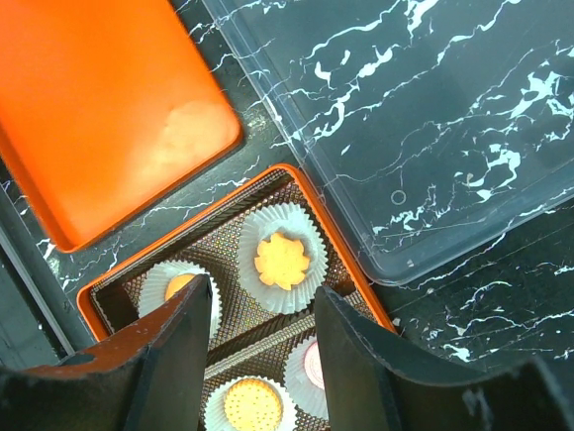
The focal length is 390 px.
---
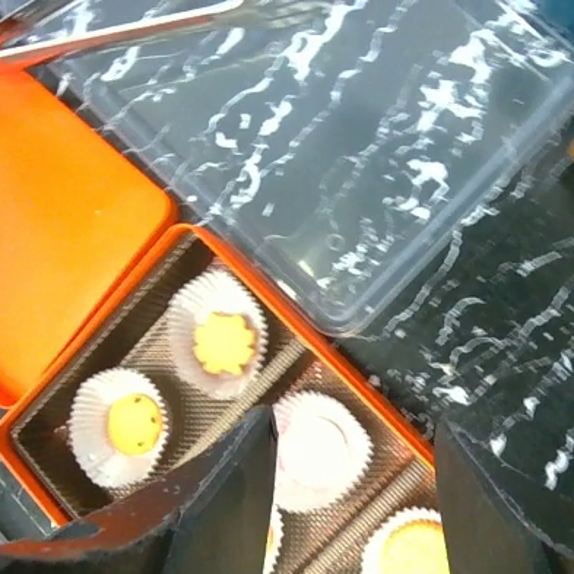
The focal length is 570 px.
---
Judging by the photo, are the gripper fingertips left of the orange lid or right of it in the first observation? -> right
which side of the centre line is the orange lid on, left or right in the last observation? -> left
